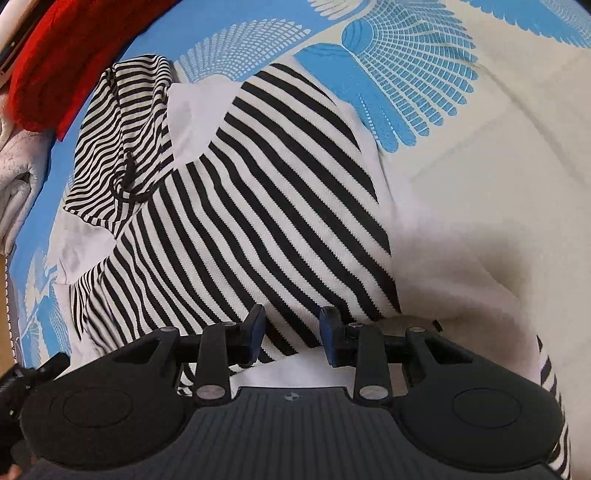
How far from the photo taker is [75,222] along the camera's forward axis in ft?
0.973

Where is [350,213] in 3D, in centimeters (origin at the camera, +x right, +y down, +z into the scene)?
(3.5, -2.1, 16.4)

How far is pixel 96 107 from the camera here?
321 mm

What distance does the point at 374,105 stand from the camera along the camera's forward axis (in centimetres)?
18.4

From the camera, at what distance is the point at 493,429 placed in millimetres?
37

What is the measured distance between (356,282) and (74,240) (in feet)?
1.247

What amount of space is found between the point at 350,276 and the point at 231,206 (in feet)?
0.329

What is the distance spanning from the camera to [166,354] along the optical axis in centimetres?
7.2

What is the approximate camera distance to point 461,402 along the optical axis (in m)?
0.047

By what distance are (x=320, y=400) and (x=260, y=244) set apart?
138mm

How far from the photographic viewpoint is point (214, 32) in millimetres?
292

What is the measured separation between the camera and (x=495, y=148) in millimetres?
142

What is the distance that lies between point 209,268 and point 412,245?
0.461 ft

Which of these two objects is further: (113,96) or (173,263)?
(113,96)

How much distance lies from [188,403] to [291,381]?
0.126 meters

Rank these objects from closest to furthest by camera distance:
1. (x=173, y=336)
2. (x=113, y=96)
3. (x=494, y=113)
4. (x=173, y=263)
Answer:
(x=173, y=336), (x=494, y=113), (x=173, y=263), (x=113, y=96)

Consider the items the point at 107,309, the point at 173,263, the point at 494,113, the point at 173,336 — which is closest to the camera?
the point at 173,336

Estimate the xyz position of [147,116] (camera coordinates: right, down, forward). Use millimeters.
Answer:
(-192, -173, 298)

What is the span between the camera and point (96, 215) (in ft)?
0.961

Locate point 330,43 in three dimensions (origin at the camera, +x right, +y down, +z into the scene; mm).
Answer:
(35, -195, 210)

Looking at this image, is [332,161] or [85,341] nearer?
[332,161]

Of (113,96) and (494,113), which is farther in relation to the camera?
(113,96)

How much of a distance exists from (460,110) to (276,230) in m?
0.161
